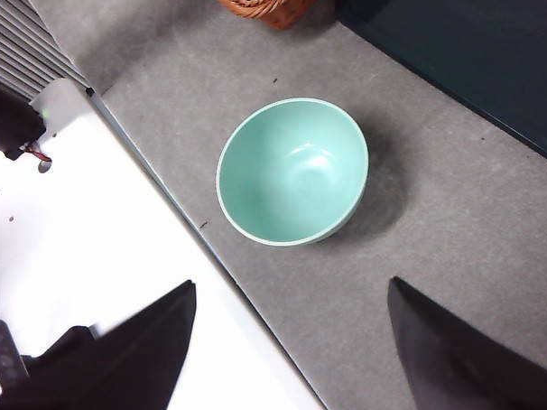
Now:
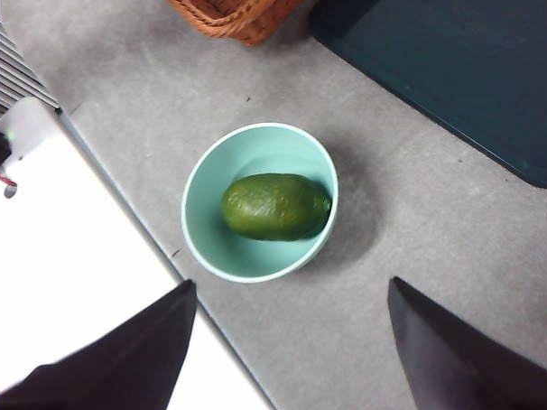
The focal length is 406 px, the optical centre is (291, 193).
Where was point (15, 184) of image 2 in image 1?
[50, 160]
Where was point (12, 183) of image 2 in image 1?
[46, 159]
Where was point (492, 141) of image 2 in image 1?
[514, 119]
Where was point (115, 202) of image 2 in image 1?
[146, 177]
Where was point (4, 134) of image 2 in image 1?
[38, 112]
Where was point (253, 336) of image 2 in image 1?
[278, 303]
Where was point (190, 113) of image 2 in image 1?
[218, 93]
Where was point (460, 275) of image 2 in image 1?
[481, 247]
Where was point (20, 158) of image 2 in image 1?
[54, 135]
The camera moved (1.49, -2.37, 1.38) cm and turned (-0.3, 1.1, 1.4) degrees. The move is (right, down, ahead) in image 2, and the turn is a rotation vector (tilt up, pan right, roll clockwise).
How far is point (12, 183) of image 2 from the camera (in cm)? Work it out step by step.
Match in image 1: (46, 159)
Lens distortion: small
With the camera's turn undone = (46, 159) rotated by (0.3, -1.1, -1.4) degrees = (34, 163)
Disparity in x = 34 - 12 = 22 px
Pixels from centre = 34 - 291 = -257 px
Depth = (focal length · move right - pixels from centre · move ahead) / disparity = (406 · 1.49 - (-257) · 1.38) / 22 = (604.94 - (-354.66)) / 22 = 959.6 / 22 = 43.6 cm
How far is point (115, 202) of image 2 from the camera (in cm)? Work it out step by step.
Match in image 1: (146, 177)
Lens distortion: small
With the camera's turn undone = (146, 177) rotated by (0.3, -1.1, -1.4) degrees = (137, 178)
Disparity in y = 178 - 202 = -24 px
Pixels from centre = 178 - 193 = -15 px
Depth = (focal length · move down - pixels from centre · move ahead) / disparity = (406 · (-2.37) - (-15) · 1.38) / (-24) = (-962.22 - (-20.7)) / (-24) = -941.52 / (-24) = 39.2 cm
